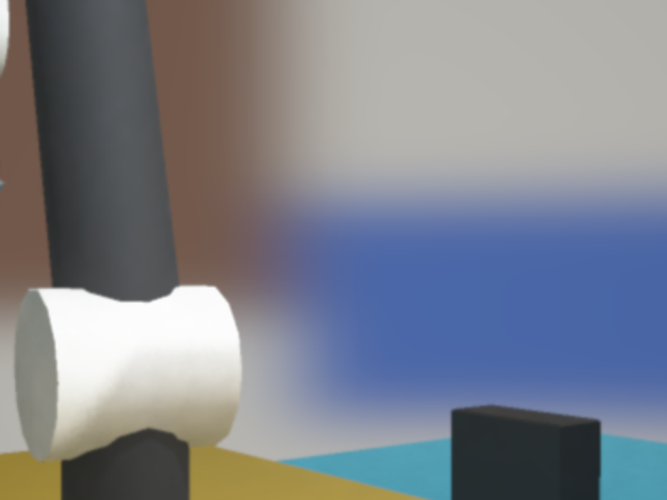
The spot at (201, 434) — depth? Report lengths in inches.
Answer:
About 21.2in
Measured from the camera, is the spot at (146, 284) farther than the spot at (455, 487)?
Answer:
Nope
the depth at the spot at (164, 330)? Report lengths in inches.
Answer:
About 20.6in
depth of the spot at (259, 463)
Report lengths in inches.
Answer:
About 47.9in
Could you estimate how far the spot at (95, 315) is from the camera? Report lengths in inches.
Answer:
About 20.2in
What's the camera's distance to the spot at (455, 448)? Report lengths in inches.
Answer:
About 86.0in
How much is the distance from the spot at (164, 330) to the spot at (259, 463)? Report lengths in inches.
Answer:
About 28.4in
